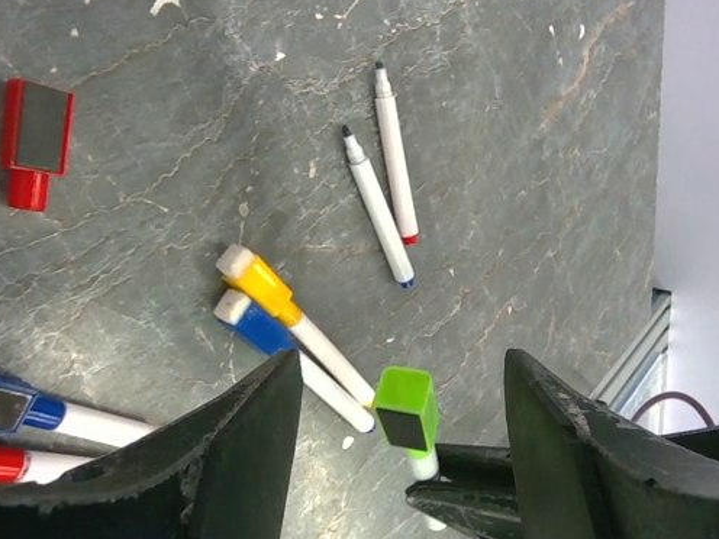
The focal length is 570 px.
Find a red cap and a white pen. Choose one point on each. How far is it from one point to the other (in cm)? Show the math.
Red cap: pixel (28, 187), depth ~ 15.0 cm
White pen: pixel (360, 165), depth ~ 24.6 cm
Difference across the image ~ 8.5 cm
Depth difference = 24.6 - 15.0 = 9.6 cm
Total distance = sqrt(difference across the image**2 + depth difference**2) = sqrt(8.5**2 + 9.6**2) = 12.8 cm
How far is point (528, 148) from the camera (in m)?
0.370
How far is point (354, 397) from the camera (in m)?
0.272
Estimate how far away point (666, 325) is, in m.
0.705
